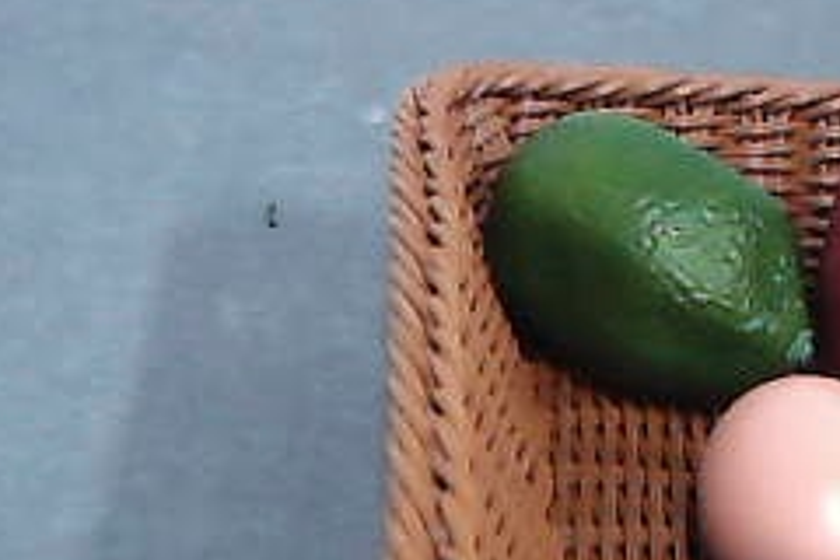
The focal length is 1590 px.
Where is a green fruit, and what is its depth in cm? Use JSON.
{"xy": [642, 257], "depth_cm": 34.6}
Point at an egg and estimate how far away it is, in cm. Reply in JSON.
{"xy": [813, 474], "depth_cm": 29.0}
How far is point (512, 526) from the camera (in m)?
0.283
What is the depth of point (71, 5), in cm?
59.9
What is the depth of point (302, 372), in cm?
39.3
